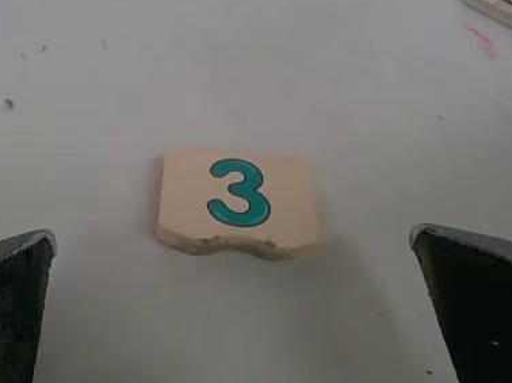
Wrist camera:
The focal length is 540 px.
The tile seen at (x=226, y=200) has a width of 1.4 in.
